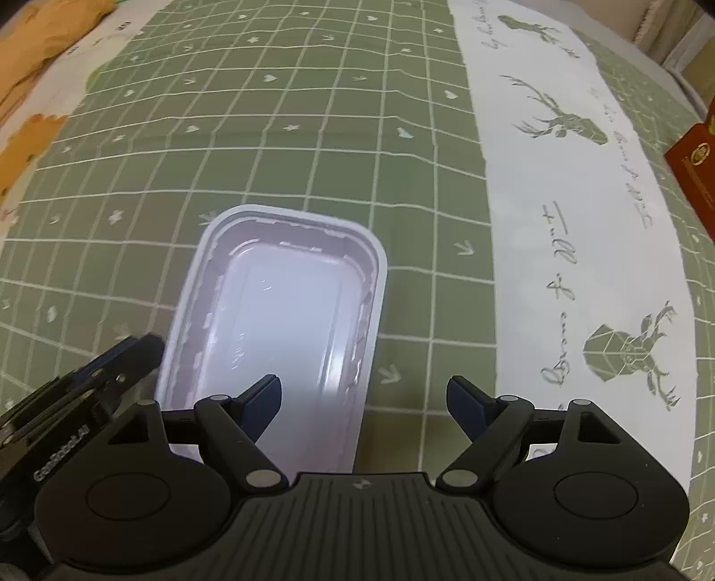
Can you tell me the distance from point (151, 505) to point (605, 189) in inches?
16.85

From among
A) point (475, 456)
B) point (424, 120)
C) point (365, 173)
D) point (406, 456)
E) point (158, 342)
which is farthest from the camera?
point (424, 120)

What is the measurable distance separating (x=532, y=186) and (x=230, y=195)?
0.881 feet

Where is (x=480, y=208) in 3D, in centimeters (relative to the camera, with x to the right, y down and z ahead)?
(9.9, -7.9, 25.7)

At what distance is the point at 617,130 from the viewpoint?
32.9cm

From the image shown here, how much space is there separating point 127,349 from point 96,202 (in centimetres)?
19.8

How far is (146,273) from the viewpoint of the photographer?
0.716 ft

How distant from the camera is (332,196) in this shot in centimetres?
24.6

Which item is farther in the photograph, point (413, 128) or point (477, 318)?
point (413, 128)

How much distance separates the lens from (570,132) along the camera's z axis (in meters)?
0.308

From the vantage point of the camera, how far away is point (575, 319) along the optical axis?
0.236 meters

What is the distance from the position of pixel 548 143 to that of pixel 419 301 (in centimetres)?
25.1

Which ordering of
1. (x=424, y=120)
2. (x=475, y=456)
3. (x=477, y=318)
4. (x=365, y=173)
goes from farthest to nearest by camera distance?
(x=424, y=120), (x=365, y=173), (x=477, y=318), (x=475, y=456)

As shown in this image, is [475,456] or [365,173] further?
[365,173]

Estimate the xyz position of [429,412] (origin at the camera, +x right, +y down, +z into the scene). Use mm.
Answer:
(45, 71, 209)

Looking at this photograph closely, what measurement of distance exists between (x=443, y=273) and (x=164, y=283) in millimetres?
206

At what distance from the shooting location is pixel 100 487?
0.139ft

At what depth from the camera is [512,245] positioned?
25.0cm

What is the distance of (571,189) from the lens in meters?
0.278

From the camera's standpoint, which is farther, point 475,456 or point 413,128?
point 413,128

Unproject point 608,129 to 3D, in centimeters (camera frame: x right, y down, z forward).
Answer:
(34.9, -24.4, 32.5)

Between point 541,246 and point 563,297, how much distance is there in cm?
4.8

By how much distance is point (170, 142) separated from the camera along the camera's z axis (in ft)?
0.844
